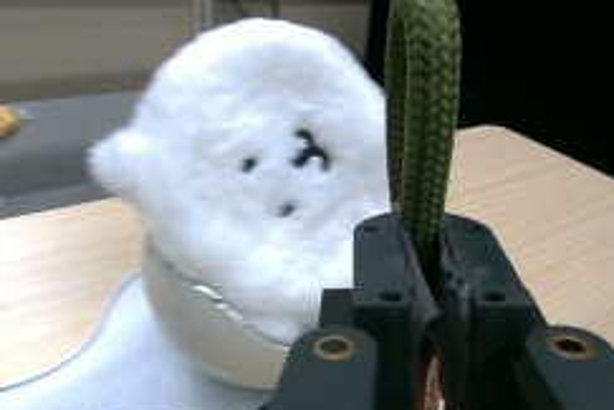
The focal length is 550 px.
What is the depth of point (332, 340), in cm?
7.3
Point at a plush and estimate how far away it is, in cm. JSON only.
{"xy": [241, 163], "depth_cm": 24.6}
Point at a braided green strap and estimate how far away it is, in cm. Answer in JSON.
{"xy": [423, 16], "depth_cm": 8.4}
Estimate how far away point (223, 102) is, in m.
0.244
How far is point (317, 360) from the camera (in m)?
0.069
